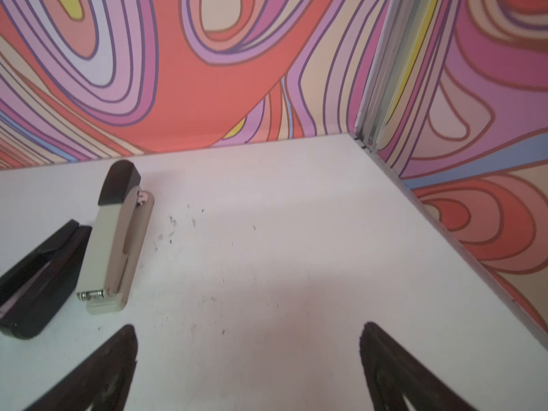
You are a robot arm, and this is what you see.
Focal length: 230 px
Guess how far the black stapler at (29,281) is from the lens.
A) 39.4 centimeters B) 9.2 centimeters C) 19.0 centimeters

C)

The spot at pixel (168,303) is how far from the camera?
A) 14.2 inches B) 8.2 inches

B)

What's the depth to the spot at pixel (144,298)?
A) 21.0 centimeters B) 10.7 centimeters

A)

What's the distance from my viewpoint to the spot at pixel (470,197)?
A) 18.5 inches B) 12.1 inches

B)

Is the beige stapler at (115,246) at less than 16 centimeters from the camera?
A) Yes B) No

B)

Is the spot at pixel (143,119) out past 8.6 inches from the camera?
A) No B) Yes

B)

